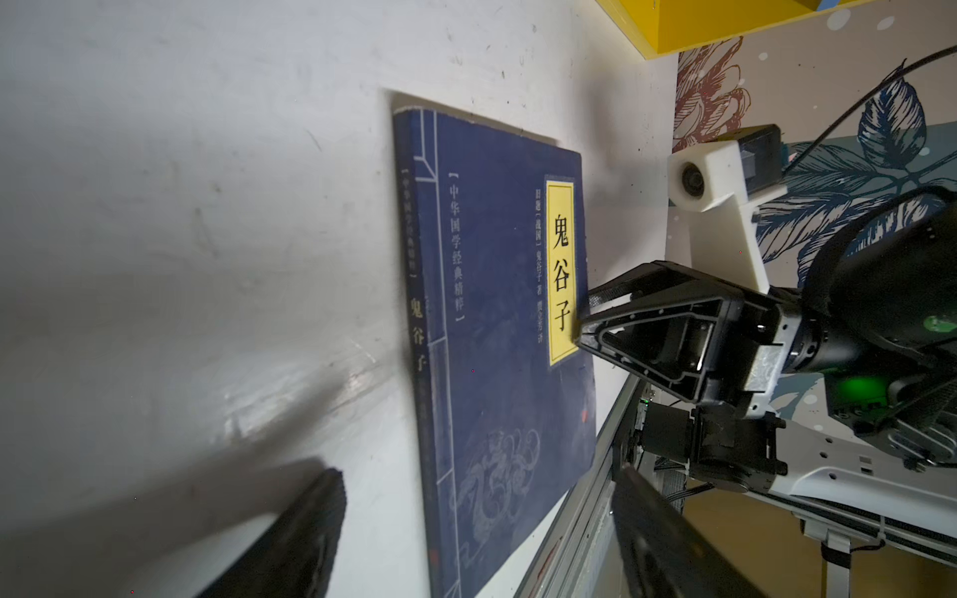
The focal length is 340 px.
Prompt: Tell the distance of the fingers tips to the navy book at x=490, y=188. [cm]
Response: 9.7cm

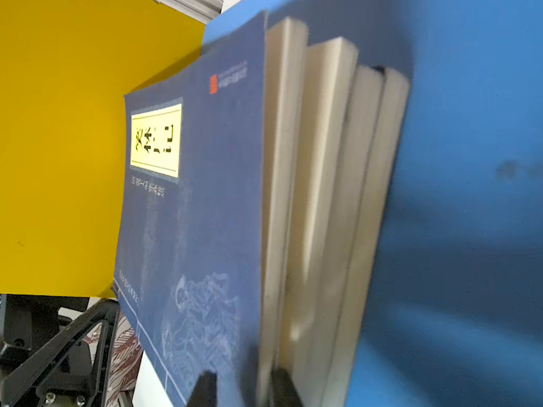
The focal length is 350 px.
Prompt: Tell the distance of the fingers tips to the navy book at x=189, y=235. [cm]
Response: 5.3cm

